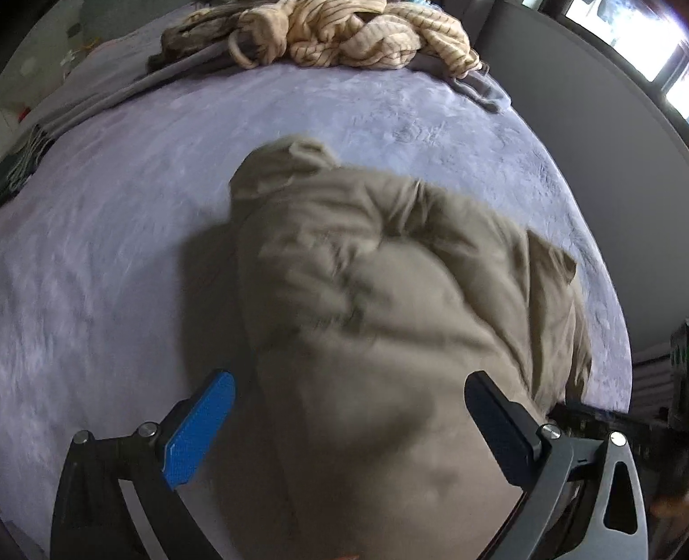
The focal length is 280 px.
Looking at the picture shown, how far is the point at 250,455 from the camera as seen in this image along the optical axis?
6.84 inches

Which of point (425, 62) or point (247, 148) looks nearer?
point (247, 148)

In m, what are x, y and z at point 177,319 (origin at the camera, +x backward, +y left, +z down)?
(-0.212, 0.149, 0.034)

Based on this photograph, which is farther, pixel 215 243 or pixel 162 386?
pixel 215 243

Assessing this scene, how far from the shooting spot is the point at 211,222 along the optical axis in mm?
261

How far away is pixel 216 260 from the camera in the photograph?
243mm

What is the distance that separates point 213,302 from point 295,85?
1.373 feet

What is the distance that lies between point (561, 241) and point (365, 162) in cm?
31.3

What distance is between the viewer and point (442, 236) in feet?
0.560

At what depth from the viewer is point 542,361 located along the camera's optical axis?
14.8cm

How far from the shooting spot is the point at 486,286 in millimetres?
155

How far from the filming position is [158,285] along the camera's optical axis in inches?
8.78

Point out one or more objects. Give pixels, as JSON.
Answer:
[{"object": "lavender bed cover", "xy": [99, 254]}, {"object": "beige puffer jacket", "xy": [390, 277]}, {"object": "grey wall", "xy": [590, 120]}]

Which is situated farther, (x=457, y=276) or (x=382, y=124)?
(x=382, y=124)

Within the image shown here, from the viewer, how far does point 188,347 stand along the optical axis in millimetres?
203

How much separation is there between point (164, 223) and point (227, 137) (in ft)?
0.533

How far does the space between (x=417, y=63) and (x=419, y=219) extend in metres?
0.547

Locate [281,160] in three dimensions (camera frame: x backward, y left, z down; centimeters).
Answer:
(-20.1, 5.0, -9.5)
